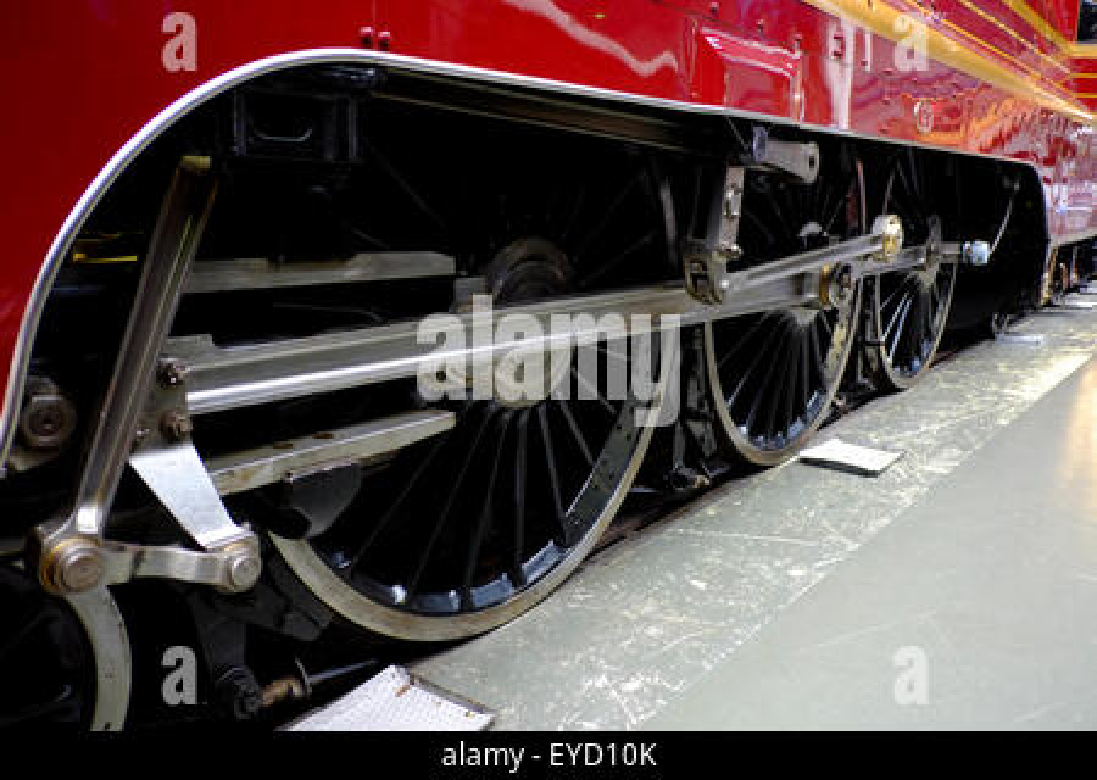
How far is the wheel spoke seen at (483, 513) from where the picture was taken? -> 4.96 m
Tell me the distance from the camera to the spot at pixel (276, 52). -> 3.35 m
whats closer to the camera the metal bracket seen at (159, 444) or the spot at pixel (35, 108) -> the spot at pixel (35, 108)
